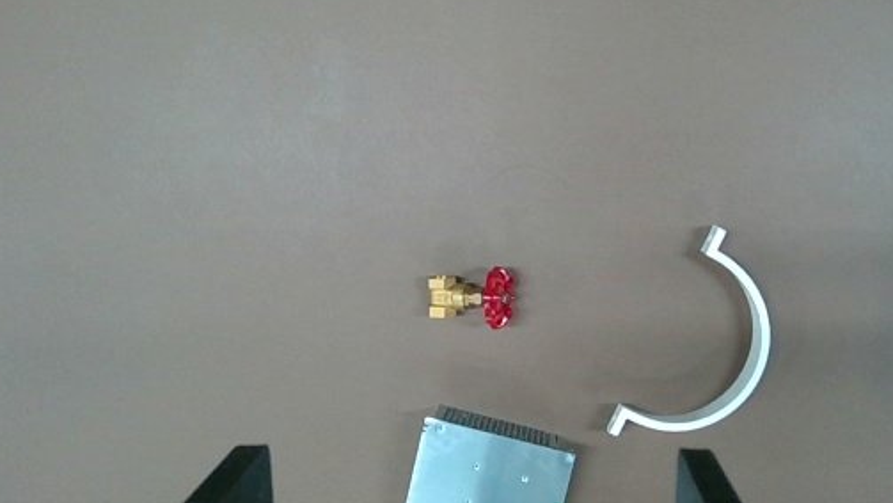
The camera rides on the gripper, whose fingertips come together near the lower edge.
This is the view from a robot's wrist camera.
Along where the gripper points, the separation between its tips and the grey metal box near (489, 486) is 39.6 cm.
